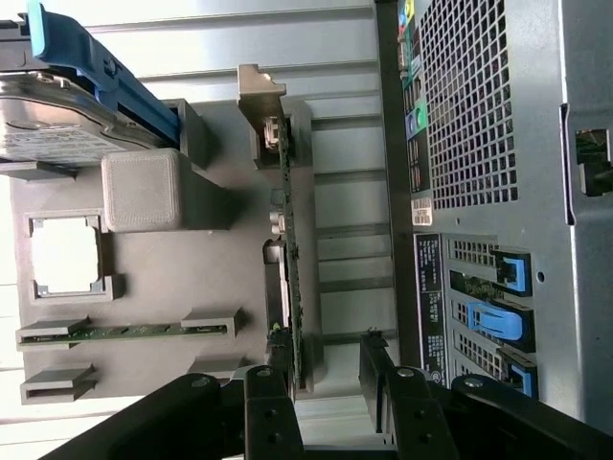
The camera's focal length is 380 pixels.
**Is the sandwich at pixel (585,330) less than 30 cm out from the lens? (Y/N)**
This image doesn't seem to have a sandwich in it.

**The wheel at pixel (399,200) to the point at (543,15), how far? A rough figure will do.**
I can't spot any wheel.

**Along the viewing direction, how far away is the hard drive at pixel (58,120)? A rough figure will do.**
Its depth is about 16 cm.

**From the camera's point of view, is the point at (514,396) more than 20 cm away? (Y/N)**
N

